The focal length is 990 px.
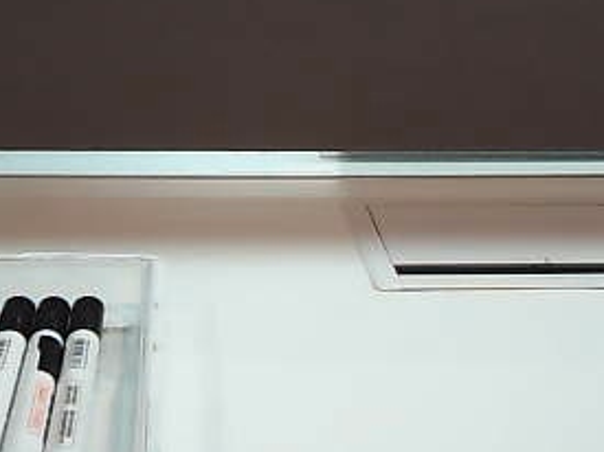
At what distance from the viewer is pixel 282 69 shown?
59.9 centimetres

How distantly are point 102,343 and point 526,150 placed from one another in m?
0.328

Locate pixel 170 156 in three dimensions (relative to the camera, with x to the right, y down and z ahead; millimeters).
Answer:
(-85, -44, 638)

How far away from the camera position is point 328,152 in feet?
2.077

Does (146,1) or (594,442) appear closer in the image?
(594,442)

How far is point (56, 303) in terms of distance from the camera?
442mm

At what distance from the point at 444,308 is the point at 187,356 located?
13.4 centimetres

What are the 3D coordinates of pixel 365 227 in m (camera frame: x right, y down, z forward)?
(0.037, 0.001, 0.579)

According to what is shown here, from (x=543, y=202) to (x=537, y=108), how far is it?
0.059 m

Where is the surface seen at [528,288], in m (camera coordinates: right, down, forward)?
(0.116, 0.032, 0.518)

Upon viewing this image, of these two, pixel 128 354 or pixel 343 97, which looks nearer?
pixel 128 354

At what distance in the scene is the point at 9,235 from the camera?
546 millimetres

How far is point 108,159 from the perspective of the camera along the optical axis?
634 millimetres

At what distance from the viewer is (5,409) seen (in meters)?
0.369

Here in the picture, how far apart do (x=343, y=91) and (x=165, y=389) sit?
26.0 cm

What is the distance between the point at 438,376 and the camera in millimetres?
437

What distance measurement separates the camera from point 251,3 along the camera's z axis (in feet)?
1.894

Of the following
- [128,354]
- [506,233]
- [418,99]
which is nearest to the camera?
[128,354]

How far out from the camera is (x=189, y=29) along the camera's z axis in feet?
1.902

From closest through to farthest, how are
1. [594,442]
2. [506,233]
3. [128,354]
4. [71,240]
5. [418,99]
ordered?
[594,442], [128,354], [71,240], [506,233], [418,99]

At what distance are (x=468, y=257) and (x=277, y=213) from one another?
117mm

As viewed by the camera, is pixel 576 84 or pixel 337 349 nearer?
pixel 337 349

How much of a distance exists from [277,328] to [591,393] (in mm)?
142
